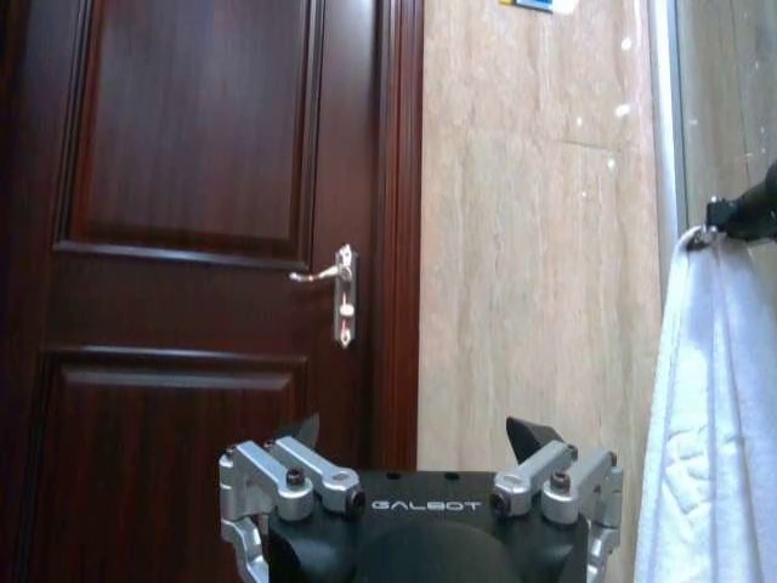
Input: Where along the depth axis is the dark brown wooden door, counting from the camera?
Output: 72 cm.
